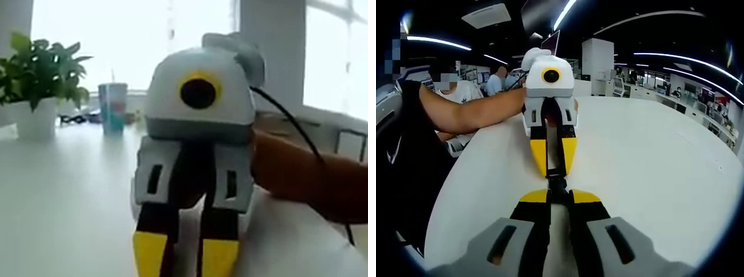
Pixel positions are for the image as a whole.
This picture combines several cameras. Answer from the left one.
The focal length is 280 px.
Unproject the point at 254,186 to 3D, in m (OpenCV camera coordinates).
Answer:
(0.101, 0.066, 0.383)

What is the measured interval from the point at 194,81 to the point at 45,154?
506 mm

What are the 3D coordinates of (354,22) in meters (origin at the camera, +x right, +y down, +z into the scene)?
(1.675, -1.321, 2.281)

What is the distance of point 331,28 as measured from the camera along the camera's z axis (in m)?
2.276

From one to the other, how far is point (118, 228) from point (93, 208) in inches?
2.37

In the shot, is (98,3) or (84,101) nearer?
(84,101)

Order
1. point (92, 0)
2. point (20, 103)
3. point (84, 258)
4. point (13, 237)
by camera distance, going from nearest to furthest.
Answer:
point (84, 258) < point (13, 237) < point (20, 103) < point (92, 0)

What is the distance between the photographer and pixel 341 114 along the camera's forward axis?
237.8cm

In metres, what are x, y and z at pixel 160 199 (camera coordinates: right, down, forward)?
(-0.015, 0.040, 0.176)

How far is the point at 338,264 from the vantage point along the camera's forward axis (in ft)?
0.634

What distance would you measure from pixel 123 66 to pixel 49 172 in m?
1.990

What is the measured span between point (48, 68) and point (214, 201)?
2.673 ft

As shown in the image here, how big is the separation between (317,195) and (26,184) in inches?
15.87

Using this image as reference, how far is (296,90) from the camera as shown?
7.619 feet

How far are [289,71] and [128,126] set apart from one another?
5.946 feet

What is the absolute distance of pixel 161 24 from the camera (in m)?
2.249

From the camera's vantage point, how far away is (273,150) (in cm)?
31.3

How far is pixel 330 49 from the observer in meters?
2.304

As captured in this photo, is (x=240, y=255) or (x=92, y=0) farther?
(x=92, y=0)

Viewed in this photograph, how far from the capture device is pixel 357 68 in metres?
2.350

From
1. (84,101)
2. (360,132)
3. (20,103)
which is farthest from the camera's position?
(360,132)

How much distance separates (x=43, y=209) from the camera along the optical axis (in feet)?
0.899

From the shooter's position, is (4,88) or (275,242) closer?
(275,242)
